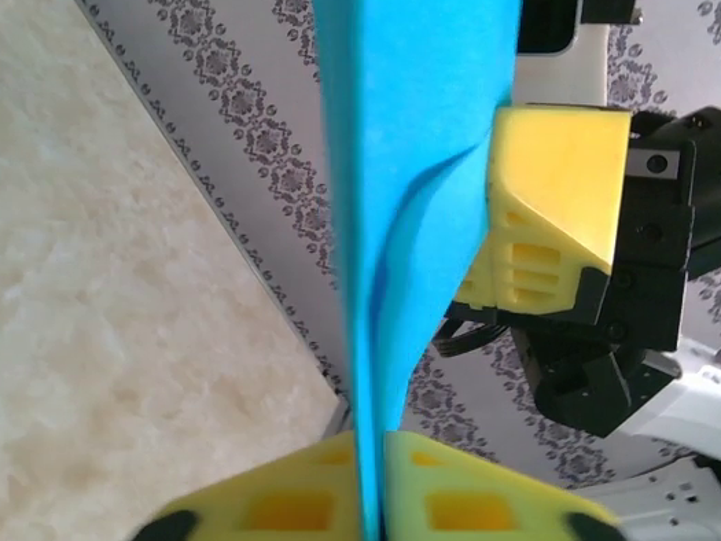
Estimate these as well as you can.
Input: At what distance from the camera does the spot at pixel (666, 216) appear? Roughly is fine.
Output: 15 cm
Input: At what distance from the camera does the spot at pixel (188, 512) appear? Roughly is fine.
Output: 6 cm
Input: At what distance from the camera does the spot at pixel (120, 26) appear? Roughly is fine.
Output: 69 cm
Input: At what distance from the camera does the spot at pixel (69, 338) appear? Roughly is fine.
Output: 39 cm
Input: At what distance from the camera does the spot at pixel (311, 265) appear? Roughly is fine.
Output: 74 cm
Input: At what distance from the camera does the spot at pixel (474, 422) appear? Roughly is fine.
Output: 76 cm
